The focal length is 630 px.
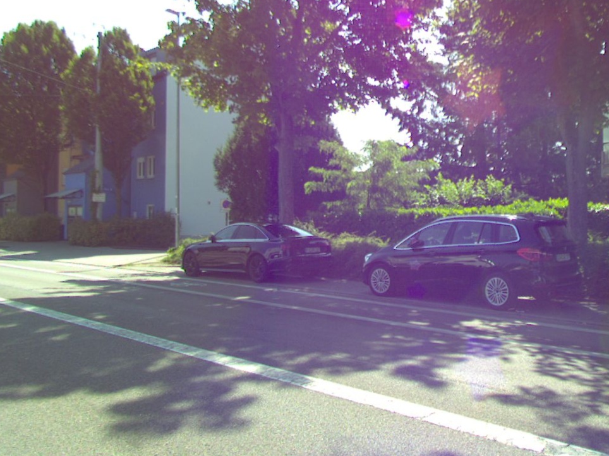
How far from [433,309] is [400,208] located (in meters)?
13.1

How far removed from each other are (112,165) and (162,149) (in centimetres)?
283

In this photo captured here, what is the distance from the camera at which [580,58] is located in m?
11.0

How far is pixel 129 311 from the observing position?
10555mm

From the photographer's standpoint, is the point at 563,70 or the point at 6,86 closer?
the point at 563,70

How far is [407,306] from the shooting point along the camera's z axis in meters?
11.2

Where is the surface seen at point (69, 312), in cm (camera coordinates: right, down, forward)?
(-345, 122, 1022)

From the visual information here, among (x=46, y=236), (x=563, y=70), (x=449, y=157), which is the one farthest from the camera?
(x=46, y=236)

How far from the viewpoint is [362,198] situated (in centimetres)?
2357

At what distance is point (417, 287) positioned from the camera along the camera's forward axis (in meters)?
11.8

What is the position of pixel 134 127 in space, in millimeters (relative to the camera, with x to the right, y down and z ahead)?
(-8400, -4999, 33608)

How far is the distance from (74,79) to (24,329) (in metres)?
28.6

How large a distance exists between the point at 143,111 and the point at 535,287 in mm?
27006

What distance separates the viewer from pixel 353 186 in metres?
22.0

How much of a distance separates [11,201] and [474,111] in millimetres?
32732

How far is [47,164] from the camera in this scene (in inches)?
1707

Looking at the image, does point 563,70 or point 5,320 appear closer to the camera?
point 5,320

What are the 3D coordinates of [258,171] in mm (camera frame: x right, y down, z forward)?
(-1724, -2184, 25441)

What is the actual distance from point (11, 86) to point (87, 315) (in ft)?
112

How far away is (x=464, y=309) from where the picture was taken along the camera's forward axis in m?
10.9

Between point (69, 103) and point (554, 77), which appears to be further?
point (69, 103)

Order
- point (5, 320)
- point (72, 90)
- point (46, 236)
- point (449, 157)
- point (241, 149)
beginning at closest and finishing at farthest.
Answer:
1. point (5, 320)
2. point (241, 149)
3. point (72, 90)
4. point (449, 157)
5. point (46, 236)

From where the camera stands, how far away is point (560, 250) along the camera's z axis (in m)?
10.2
